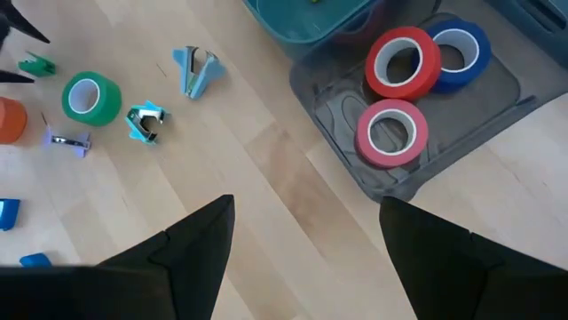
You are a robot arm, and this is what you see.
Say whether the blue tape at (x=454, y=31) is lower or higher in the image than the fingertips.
higher

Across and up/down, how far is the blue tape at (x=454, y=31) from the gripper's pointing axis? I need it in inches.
5.8 in to the right and 2.9 in up

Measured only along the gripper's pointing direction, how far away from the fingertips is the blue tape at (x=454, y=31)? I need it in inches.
approximately 7.6 in

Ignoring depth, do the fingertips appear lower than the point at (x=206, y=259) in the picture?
no

